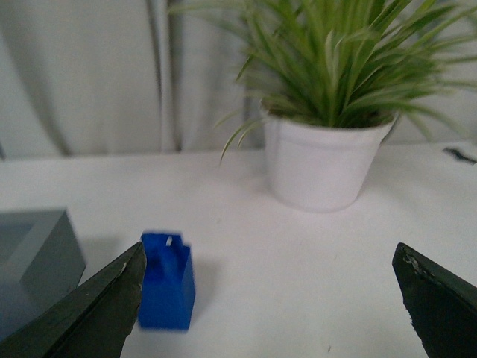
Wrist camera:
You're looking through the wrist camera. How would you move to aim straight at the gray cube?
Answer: Left 0.173 m / down 0.100 m.
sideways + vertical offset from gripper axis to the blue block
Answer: Left 0.066 m / down 0.117 m.
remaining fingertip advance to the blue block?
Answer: Around 0.088 m.
